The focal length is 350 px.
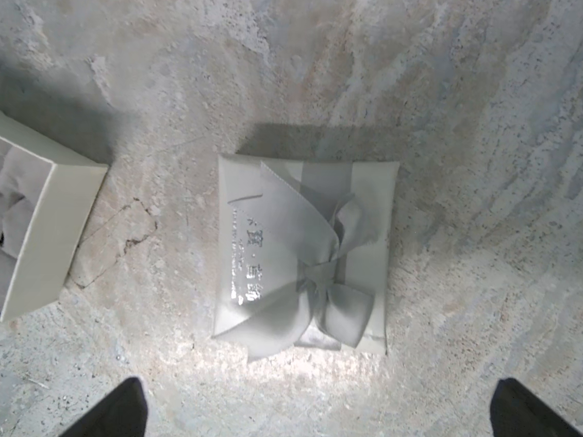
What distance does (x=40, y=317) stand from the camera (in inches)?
7.72

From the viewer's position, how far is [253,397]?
7.18 inches

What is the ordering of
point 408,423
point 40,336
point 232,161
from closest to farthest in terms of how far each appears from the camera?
1. point 232,161
2. point 408,423
3. point 40,336

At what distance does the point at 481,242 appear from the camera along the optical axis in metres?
0.16

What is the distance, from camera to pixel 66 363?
0.20 meters

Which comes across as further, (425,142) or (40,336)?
(40,336)

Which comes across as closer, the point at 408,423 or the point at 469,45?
the point at 469,45

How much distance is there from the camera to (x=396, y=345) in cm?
16.8

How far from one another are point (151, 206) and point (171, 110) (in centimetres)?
4.6

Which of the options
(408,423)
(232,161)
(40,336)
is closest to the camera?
(232,161)

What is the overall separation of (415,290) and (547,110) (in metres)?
0.10

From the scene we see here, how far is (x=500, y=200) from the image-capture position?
0.15 m

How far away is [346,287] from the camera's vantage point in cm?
14.0

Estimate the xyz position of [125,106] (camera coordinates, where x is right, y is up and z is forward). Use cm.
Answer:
(-8.1, 5.2, 17.5)

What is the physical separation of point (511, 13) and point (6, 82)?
24.6 centimetres

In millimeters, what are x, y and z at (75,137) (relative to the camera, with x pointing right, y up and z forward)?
(-108, 38, 181)

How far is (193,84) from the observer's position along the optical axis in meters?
0.17

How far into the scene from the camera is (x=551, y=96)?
0.14m

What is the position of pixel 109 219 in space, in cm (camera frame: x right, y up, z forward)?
(-9.2, 0.0, 18.3)

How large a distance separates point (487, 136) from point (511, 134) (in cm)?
1.1

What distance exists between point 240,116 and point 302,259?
0.07 metres

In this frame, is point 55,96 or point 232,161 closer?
point 232,161

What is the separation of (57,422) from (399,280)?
19.5 centimetres
